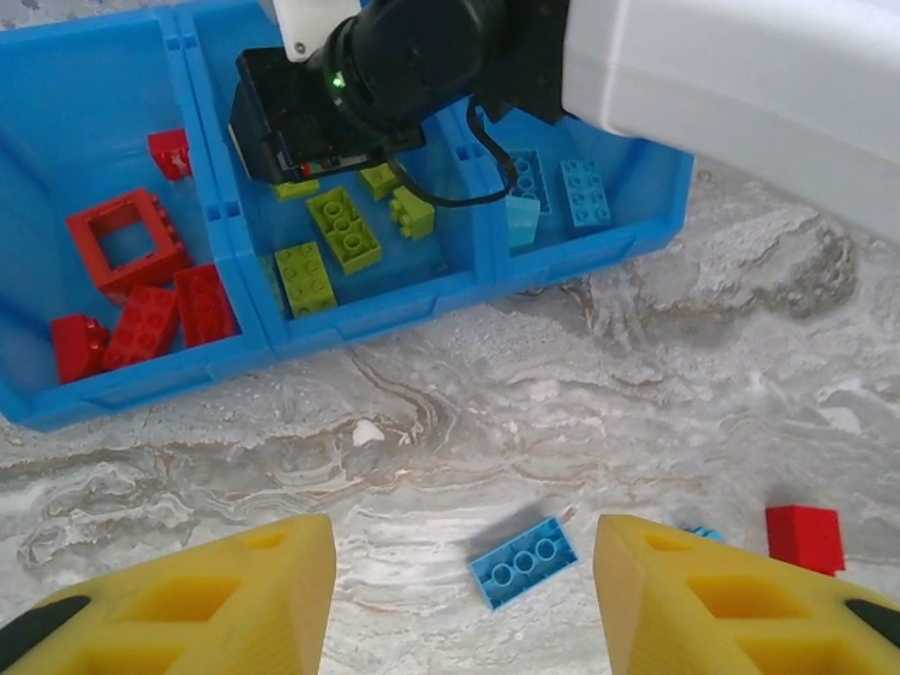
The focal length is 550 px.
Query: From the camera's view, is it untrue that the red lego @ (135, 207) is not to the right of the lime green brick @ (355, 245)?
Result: no
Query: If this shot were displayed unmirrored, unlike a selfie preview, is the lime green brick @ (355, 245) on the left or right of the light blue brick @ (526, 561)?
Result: left
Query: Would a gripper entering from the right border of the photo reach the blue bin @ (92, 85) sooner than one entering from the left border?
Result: no
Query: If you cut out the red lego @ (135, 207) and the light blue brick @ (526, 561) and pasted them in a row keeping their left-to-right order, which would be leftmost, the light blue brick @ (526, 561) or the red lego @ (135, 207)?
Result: the red lego
